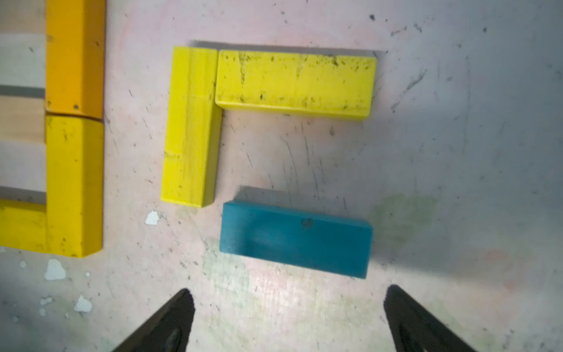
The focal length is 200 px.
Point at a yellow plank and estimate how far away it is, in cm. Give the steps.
Location: (75, 135)
Opposite edges: (73, 256), (75, 117)
Apparent size = √((75 − 73)² + (256 − 117)²) = 139 px
Real size ≈ 9.1 cm
Depth = focal length × real size ÷ apparent size = 200 × 9.1 ÷ 139 = 13.1 cm
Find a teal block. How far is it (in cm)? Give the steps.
Location: (288, 236)
Opposite edges: (221, 227), (370, 250)
Apparent size = √((370 − 221)² + (250 − 227)²) = 151 px
Real size ≈ 8.8 cm
Depth = focal length × real size ÷ apparent size = 200 × 8.8 ÷ 151 = 11.7 cm
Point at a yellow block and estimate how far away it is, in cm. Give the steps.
Location: (194, 113)
Opposite edges: (167, 124), (220, 129)
Apparent size = √((220 − 167)² + (129 − 124)²) = 53 px
Real size ≈ 3.2 cm
Depth = focal length × real size ÷ apparent size = 200 × 3.2 ÷ 53 = 12.1 cm
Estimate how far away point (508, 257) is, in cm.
11.8
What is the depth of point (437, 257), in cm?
12.3
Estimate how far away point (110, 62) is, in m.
0.145
